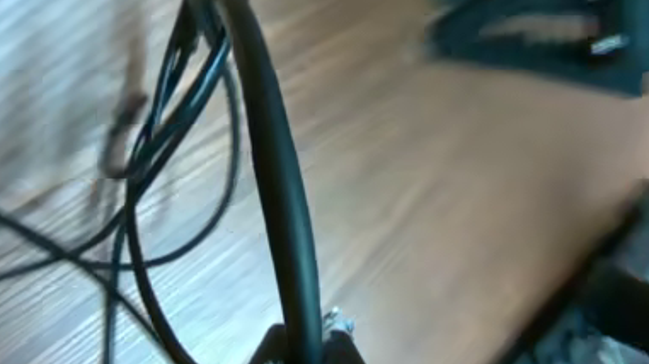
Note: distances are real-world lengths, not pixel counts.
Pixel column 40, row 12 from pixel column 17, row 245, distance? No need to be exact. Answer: 12 cm
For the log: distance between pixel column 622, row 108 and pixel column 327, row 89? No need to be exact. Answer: 35 cm
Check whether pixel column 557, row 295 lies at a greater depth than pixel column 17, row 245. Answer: Yes
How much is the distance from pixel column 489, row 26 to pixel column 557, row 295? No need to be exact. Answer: 41 cm
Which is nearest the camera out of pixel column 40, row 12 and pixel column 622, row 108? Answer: Pixel column 40, row 12
